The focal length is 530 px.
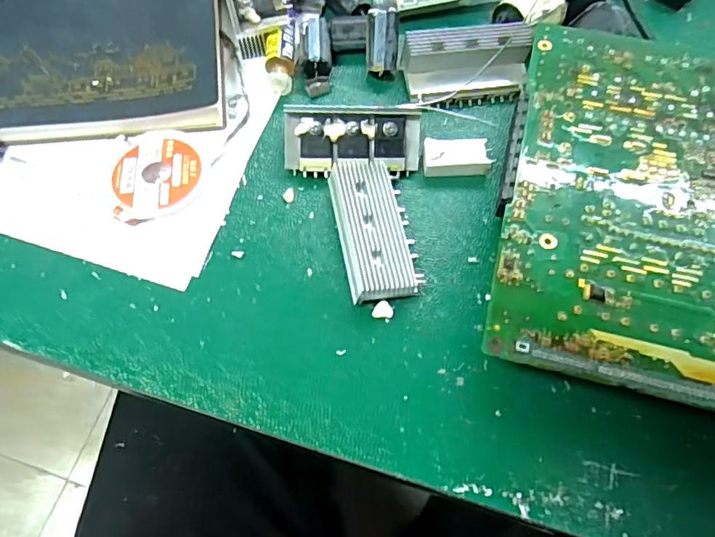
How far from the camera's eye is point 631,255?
226mm

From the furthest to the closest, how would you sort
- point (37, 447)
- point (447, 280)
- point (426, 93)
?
1. point (37, 447)
2. point (426, 93)
3. point (447, 280)

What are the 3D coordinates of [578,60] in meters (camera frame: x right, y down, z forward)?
(0.116, -0.109, 0.281)

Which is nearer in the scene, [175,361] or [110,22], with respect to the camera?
[175,361]

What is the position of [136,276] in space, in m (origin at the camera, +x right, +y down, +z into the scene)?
(-0.105, 0.004, 0.253)

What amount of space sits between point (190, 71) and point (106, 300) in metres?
0.128

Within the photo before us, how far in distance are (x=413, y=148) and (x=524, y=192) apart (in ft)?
0.216

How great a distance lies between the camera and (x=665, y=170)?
0.808ft

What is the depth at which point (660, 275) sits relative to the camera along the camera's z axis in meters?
0.221

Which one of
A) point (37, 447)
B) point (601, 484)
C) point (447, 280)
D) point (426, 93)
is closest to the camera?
point (601, 484)

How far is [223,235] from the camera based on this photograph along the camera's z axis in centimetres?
26.4

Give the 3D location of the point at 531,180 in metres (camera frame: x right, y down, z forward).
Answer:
(0.080, -0.040, 0.245)

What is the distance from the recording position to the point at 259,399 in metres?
0.232

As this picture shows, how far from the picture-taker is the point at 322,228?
26.9 centimetres

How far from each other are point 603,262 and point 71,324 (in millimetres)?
234

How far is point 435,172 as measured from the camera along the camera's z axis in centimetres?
28.1

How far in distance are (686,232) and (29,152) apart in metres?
0.322

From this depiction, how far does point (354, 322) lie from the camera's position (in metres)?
0.248

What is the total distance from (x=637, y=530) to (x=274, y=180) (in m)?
0.228

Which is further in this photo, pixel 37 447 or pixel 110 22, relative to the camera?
pixel 37 447

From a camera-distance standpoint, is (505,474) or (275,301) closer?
(505,474)

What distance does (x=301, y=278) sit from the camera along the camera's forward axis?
0.256m

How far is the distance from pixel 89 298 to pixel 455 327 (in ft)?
0.560
